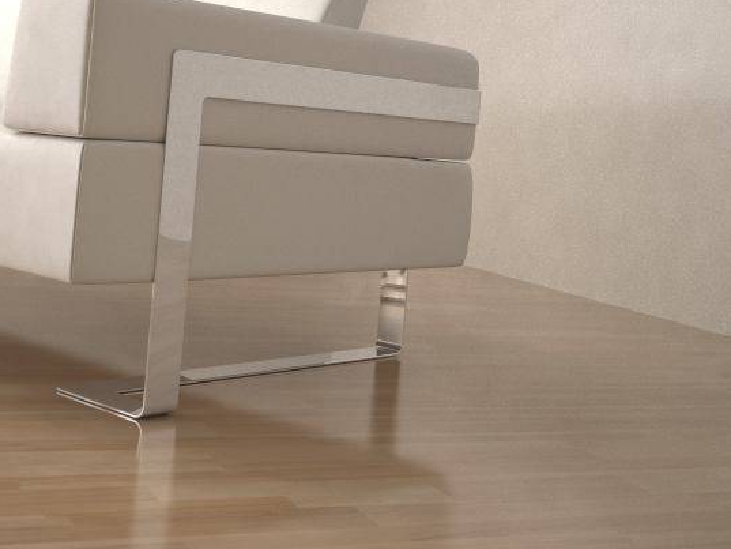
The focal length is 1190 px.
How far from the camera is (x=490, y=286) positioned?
11.6ft

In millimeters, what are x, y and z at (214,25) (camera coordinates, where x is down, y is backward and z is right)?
(-347, -1638, -211)

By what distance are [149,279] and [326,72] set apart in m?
0.45

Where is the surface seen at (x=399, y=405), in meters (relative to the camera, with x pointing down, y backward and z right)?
(0.19, -1.90, 0.05)

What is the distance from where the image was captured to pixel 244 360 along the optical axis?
6.96ft

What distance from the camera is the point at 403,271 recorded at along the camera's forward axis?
7.56 ft

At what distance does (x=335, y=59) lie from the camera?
6.06ft

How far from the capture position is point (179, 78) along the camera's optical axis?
5.24 feet

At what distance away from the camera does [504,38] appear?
3853 millimetres

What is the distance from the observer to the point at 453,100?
2.10 metres

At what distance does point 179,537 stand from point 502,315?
1.83m

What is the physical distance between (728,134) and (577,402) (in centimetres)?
119

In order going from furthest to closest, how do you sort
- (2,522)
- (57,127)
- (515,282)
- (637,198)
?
1. (515,282)
2. (637,198)
3. (57,127)
4. (2,522)

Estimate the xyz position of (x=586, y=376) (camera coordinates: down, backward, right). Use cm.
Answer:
(18, -229, 40)

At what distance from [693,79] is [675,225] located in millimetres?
374

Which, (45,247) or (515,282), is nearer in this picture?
(45,247)

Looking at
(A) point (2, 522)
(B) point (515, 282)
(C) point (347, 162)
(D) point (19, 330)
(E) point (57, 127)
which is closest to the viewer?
(A) point (2, 522)

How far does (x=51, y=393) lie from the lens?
5.73ft

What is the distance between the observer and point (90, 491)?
133cm

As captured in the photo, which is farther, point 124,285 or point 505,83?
point 505,83

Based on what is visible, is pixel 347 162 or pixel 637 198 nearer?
pixel 347 162

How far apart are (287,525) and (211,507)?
0.09m

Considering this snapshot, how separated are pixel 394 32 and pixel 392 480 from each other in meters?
3.26
